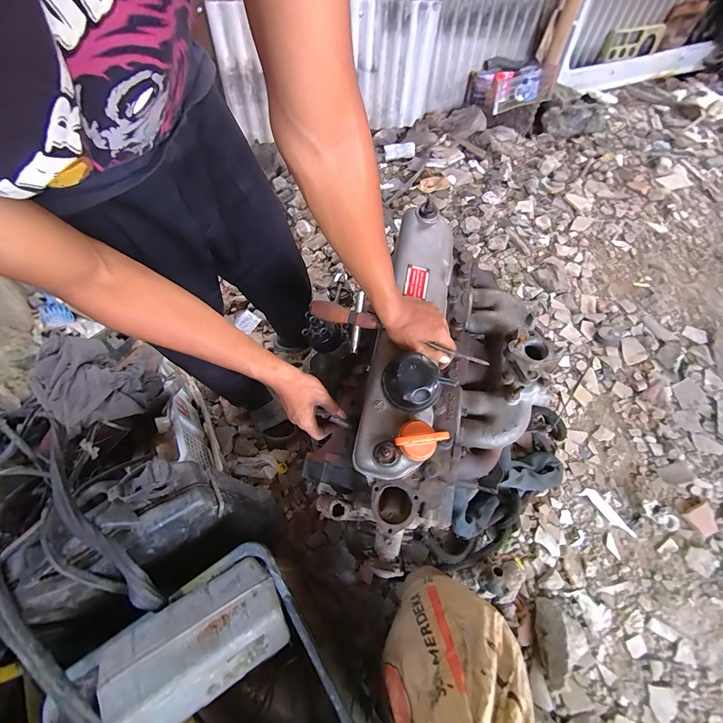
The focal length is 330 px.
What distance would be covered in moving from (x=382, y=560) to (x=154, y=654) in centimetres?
36.9

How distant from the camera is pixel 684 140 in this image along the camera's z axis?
1.512m

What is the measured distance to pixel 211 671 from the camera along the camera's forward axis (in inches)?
20.01

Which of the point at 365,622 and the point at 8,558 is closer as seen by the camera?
the point at 8,558

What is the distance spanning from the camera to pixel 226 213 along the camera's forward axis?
1.701 feet

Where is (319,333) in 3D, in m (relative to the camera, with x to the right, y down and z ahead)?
(-0.078, -0.052, 0.619)

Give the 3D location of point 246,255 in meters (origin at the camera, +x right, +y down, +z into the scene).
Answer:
(-0.215, -0.199, 0.621)

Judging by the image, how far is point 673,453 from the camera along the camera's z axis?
93.2 centimetres

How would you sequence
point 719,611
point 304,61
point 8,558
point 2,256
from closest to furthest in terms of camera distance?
point 304,61
point 2,256
point 8,558
point 719,611

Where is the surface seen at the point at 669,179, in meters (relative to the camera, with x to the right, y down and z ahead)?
(1.312, -0.775, 1.406)

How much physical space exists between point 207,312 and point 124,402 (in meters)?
0.440

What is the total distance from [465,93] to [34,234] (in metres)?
1.943

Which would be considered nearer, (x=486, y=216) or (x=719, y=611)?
(x=719, y=611)

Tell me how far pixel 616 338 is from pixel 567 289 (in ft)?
0.789

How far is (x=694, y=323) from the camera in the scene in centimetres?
111.9

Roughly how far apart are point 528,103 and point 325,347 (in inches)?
67.96

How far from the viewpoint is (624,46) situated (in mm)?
1607

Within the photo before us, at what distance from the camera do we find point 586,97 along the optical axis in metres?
1.656

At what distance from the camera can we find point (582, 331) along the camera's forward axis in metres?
1.159

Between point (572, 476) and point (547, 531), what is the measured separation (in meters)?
0.175

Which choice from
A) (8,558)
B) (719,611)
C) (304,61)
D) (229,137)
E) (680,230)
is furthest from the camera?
(680,230)

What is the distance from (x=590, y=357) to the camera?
3.666 ft

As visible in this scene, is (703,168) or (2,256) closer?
(2,256)
